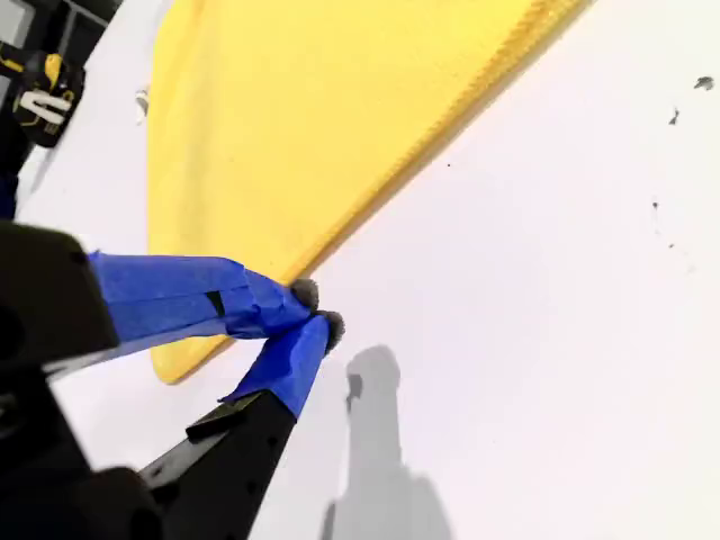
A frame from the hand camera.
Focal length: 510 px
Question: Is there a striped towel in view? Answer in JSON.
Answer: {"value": false}

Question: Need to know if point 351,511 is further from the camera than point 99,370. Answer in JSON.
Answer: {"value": false}

